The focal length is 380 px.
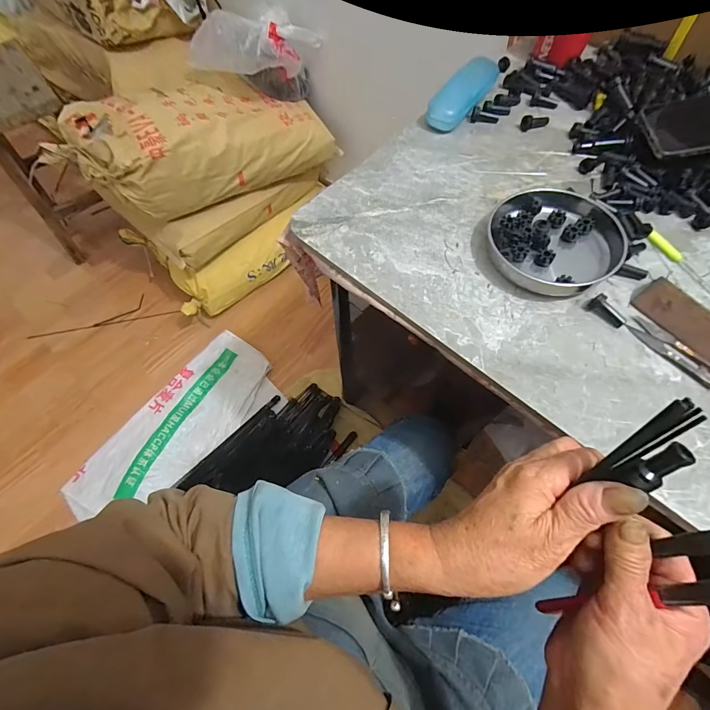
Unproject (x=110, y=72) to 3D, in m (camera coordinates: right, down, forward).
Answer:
(-0.768, -0.886, 1.187)

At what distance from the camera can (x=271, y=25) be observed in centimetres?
96.3

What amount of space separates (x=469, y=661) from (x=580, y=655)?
0.266 metres

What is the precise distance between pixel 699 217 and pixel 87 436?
1523 mm

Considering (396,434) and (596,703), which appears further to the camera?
(396,434)

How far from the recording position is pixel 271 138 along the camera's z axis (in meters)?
1.067

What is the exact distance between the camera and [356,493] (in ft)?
1.626

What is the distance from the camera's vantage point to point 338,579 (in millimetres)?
245

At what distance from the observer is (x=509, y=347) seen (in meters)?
0.385

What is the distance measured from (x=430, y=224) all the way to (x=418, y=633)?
495mm

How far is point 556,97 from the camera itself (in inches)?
22.22

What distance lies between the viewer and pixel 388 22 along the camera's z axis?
1079 millimetres

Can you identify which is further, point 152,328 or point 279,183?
point 152,328

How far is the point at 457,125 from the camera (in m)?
0.528

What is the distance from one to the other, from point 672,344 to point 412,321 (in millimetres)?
260

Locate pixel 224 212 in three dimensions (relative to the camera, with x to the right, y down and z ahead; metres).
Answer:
(-0.387, -0.421, 1.121)

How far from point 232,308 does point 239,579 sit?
1.169 metres

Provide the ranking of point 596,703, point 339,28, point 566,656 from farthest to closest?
point 339,28, point 566,656, point 596,703

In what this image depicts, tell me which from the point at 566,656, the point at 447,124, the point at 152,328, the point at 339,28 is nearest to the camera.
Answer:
the point at 566,656

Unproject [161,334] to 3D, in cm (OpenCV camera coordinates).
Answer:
(-66.5, -7.2, 130.1)

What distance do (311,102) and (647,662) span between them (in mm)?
1401

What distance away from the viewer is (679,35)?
562mm

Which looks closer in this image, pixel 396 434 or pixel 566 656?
pixel 566 656
